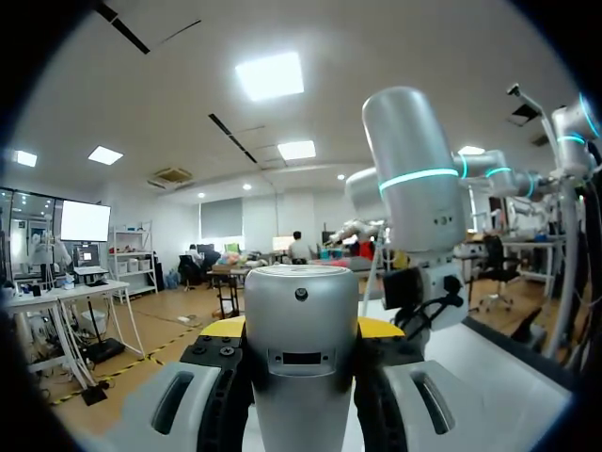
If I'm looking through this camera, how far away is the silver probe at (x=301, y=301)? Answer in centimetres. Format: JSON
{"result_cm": 7.4}
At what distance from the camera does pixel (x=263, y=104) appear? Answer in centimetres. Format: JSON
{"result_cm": 197.1}
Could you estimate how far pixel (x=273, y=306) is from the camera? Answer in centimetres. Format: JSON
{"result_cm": 7.5}
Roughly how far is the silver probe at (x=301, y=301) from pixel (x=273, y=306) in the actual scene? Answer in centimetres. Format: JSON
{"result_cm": 1.2}
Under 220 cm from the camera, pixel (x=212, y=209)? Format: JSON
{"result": false}
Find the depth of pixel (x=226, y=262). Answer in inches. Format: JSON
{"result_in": 86.9}
